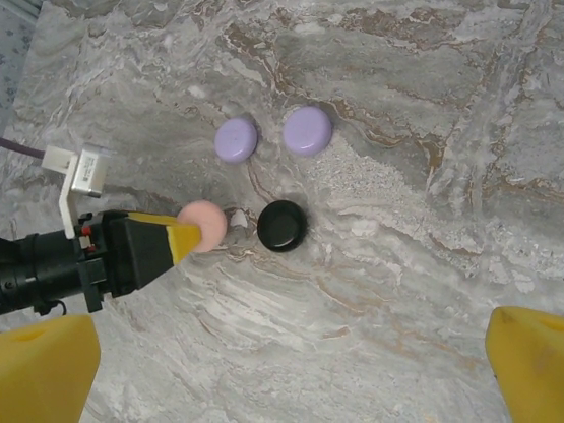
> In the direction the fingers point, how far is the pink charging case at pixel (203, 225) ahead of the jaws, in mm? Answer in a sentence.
In the gripper's forward direction, the gap from the tips to the pink charging case at pixel (203, 225) measures 253 millimetres.
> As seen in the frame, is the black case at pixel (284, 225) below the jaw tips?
No.
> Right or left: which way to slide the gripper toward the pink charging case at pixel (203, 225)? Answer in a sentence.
Horizontally, the pink charging case at pixel (203, 225) is offset from the gripper to the left.
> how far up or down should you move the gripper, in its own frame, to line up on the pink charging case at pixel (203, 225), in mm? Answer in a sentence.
The up/down move of the end effector in its own frame that lines it up with the pink charging case at pixel (203, 225) is 128 millimetres down.
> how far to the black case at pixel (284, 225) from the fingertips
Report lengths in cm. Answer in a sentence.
Measured at the fingertips, my distance to the black case at pixel (284, 225) is 26.9 centimetres.
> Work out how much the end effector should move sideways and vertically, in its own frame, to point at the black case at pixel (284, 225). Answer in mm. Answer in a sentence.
The sideways and vertical offset from the gripper's axis to the black case at pixel (284, 225) is 4 millimetres left and 120 millimetres down.
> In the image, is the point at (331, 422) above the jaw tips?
No.
